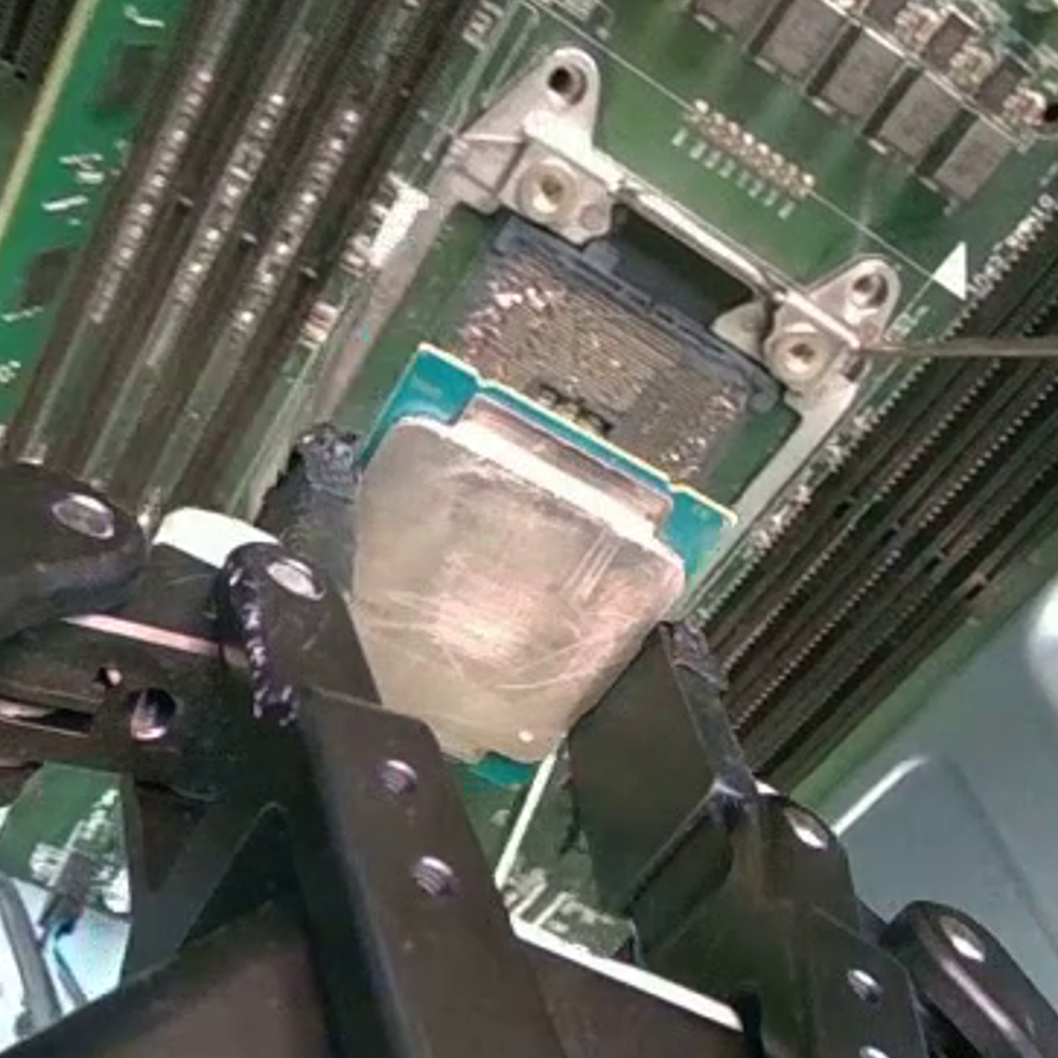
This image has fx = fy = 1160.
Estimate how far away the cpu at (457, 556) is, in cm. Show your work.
True span ≈ 4.0 cm
Edges: (356, 499), (630, 655)
Span in the image = √((630 - 356)² + (655 - 499)²) = 315 px
Depth = focal length × true span / span in the image = 1160 × 4.0 / 315 = 14.7 cm
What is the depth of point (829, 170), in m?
0.166
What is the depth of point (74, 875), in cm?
25.0
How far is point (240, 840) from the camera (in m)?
0.093
